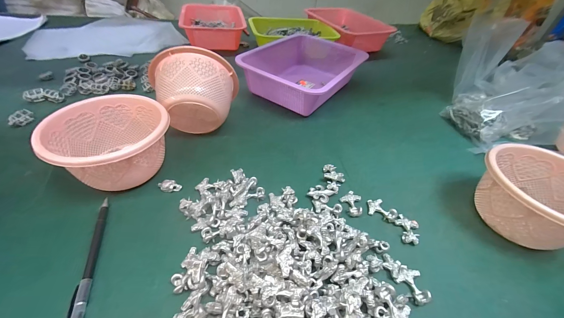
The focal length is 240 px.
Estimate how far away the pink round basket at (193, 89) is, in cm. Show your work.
Edges: (150, 83), (239, 83)
Real size ≈ 15.5 cm
Apparent size = 239 − 150 = 89 px
Depth = focal length × real size / apparent size = 240 × 15.5 / 89 = 41.8 cm
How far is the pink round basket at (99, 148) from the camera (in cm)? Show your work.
Edges: (30, 140), (164, 140)
Real size ≈ 19.4 cm
Apparent size = 164 − 30 = 134 px
Depth = focal length × real size / apparent size = 240 × 19.4 / 134 = 34.7 cm
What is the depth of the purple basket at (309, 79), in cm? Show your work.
Edges: (237, 55), (340, 89)
Real size ≈ 26.9 cm
Apparent size = √((340 − 237)² + (89 − 55)²) = 108 px
Depth = focal length × real size / apparent size = 240 × 26.9 / 108 = 59.8 cm
